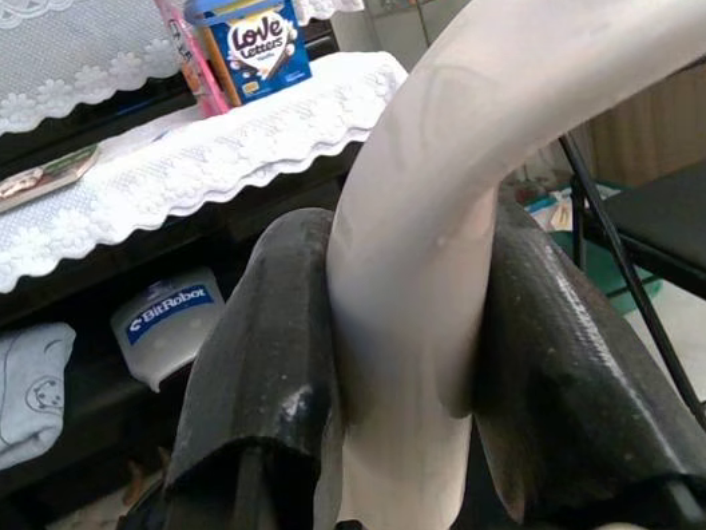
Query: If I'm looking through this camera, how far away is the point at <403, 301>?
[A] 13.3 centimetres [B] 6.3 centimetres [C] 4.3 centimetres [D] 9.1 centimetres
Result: [B]
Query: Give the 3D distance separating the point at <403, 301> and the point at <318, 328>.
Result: 1.1 centimetres.
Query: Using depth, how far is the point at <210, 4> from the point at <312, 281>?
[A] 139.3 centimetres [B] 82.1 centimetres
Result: [B]
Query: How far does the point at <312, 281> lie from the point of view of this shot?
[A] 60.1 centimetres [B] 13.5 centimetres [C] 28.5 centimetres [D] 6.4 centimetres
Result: [D]
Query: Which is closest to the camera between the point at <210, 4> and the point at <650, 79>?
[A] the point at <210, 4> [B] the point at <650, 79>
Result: [B]
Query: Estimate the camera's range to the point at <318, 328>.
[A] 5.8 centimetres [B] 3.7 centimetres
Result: [A]
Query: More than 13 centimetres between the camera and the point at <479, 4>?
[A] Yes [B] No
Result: [B]
